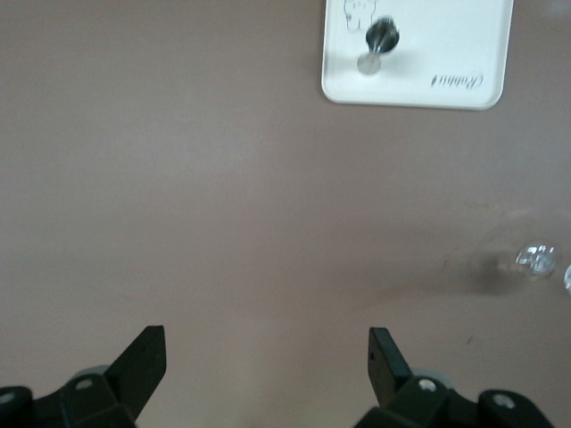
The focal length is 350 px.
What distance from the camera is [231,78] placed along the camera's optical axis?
0.611m

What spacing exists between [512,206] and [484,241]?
3.05 inches

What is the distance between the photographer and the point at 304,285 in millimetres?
646

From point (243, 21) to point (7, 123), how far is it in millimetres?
474

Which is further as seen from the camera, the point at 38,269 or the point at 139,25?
the point at 38,269

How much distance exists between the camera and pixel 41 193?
0.649 metres

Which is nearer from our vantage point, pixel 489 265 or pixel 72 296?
pixel 489 265

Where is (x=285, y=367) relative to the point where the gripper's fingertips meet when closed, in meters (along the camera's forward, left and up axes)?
(0.501, -0.004, -0.227)

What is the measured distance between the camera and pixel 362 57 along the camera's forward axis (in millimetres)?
594

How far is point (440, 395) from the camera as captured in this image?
0.100 metres

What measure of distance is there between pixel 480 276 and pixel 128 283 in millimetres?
660

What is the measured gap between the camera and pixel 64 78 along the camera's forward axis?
2.044ft

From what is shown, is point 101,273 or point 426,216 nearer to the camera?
point 426,216

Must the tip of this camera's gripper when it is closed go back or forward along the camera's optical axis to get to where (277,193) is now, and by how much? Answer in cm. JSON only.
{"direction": "forward", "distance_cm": 46.5}

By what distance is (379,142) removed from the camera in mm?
611

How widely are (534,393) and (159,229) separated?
2.525 feet

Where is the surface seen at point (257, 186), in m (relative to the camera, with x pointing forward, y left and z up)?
(0.630, 0.056, 0.056)

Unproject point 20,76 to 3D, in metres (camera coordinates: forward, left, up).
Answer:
(0.625, 0.489, 0.258)

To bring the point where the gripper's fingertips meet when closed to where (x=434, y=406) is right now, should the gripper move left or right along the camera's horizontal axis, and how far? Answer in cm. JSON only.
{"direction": "right", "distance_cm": 5.1}

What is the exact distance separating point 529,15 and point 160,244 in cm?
75.8

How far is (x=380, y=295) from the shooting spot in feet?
2.101

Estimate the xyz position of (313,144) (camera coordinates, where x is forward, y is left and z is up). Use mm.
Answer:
(617, -45, 132)

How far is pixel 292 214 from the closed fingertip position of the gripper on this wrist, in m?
0.473

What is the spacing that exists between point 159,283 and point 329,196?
36.2 cm

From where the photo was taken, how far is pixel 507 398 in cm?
9.6
